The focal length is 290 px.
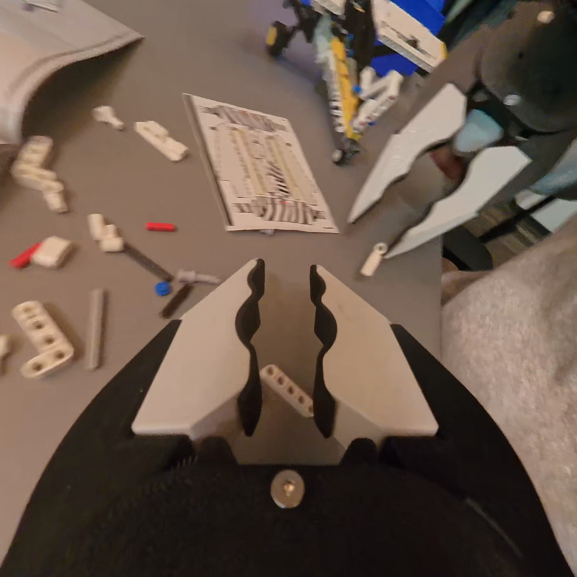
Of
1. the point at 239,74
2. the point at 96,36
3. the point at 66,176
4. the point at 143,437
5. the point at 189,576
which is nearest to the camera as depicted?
the point at 189,576

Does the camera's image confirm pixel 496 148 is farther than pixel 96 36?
No

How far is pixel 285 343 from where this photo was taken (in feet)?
0.598

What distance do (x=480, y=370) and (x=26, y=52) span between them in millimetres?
346

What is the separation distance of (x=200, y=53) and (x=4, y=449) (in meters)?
0.338

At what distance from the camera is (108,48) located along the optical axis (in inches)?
8.19

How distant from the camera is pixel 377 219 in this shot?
29.6 cm

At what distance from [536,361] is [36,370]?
0.986ft

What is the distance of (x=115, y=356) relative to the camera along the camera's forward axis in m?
0.138

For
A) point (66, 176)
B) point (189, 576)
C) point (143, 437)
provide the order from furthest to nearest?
point (66, 176) → point (143, 437) → point (189, 576)

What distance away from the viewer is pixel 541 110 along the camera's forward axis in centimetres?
16.7

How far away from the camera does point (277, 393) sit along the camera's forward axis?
6.48 inches

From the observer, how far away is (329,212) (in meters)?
0.264

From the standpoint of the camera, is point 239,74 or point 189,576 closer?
point 189,576

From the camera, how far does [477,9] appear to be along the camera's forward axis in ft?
5.314

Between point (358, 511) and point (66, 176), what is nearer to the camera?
point (358, 511)

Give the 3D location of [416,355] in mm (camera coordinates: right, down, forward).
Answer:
(37, 19, 81)

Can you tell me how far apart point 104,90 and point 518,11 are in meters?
0.266

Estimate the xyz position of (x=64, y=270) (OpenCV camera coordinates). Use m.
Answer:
(-0.111, -0.009, 0.145)

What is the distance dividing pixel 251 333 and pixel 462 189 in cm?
17.2

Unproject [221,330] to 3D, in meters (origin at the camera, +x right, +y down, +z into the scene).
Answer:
(-0.021, 0.013, 0.090)

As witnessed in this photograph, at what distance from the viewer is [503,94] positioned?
170 mm

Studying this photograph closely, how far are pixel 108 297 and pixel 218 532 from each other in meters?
0.136
